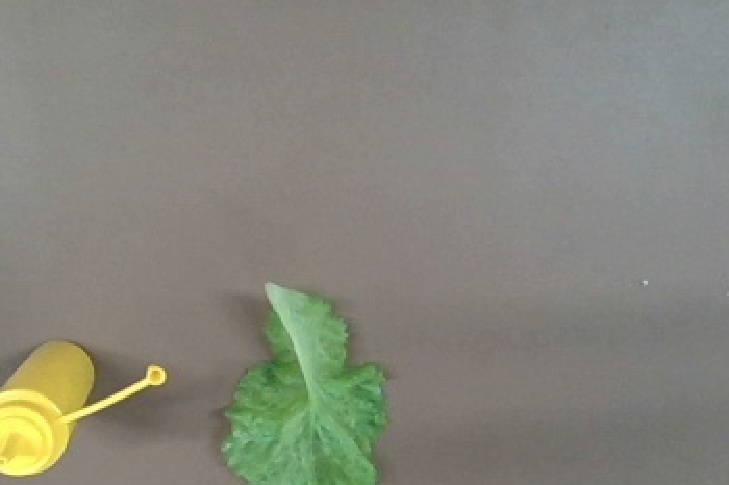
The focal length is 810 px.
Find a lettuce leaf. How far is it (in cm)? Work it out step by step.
Position in the image: (309, 411)
Edges: (241, 380), (381, 426)
Size in pixels = √((381 - 241)² + (426 - 380)²) = 147 px
Physical size ≈ 10.5 cm
Distance = focal length × physical size / size in pixels = 810 × 10.5 / 147 = 57.9 cm
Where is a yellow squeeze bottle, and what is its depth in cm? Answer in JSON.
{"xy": [26, 421], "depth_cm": 41.2}
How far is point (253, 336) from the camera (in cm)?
56.0
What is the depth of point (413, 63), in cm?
52.3
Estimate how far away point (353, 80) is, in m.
0.52
